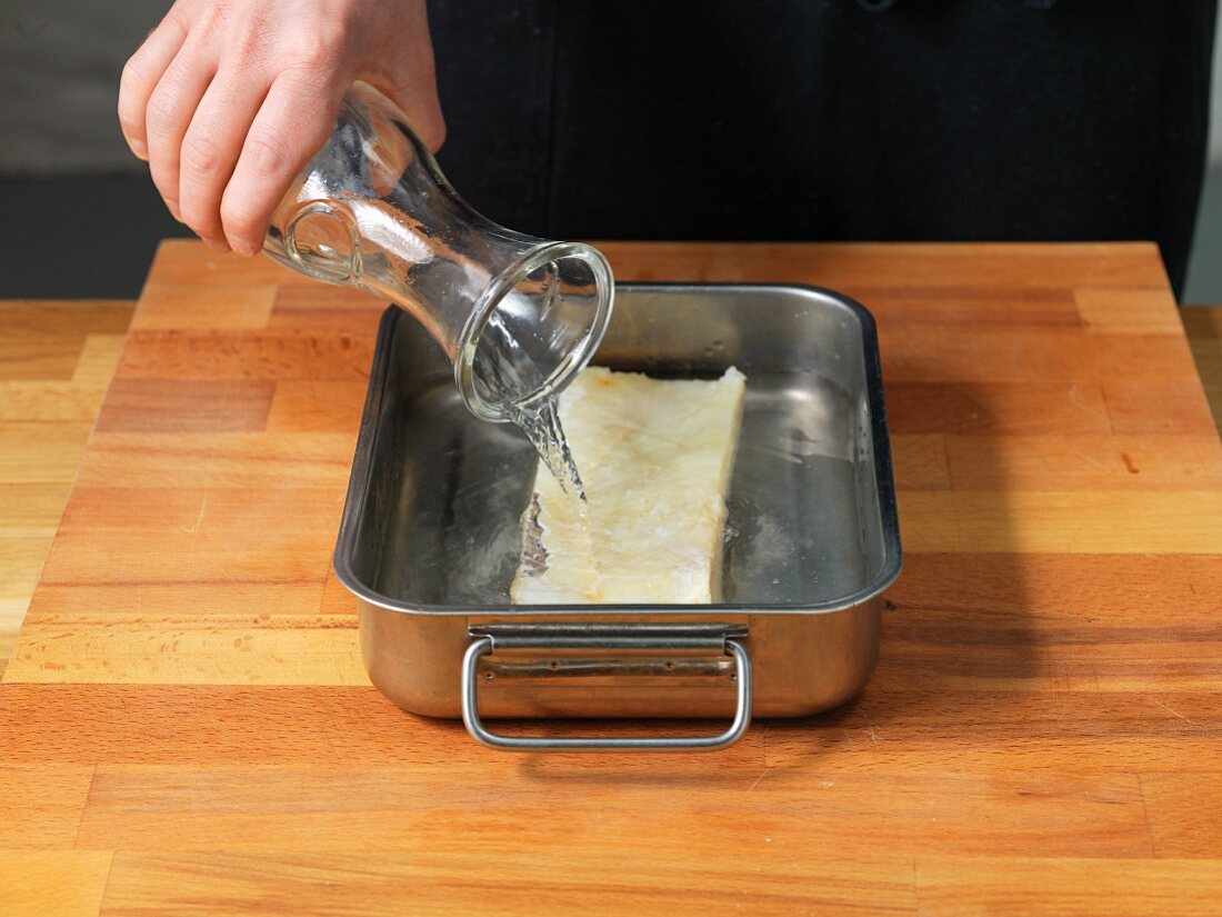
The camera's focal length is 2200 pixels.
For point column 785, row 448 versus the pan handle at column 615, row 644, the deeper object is point column 785, row 448.
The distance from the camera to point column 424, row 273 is 85 cm.
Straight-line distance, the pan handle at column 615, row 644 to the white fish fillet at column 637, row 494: 15 cm.
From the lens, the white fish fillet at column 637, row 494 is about 95 cm away.
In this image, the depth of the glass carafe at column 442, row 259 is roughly 84 cm.
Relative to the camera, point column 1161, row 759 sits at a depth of 84 cm.
